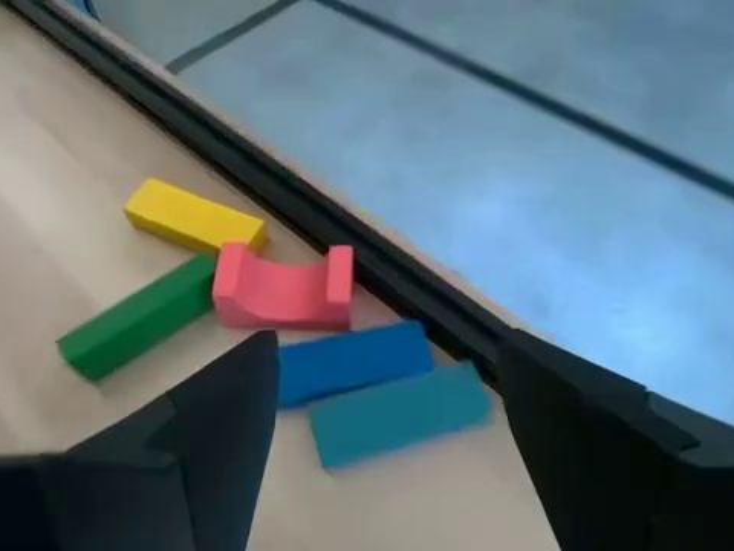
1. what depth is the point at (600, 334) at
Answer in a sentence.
Along the camera's viewing axis, the point at (600, 334) is 119.0cm out.
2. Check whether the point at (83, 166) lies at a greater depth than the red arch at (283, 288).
yes
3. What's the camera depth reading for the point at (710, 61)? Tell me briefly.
The point at (710, 61) is at a depth of 175.4cm.
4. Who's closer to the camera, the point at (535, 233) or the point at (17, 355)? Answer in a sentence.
Measured from the camera, the closer of the point at (535, 233) and the point at (17, 355) is the point at (17, 355).
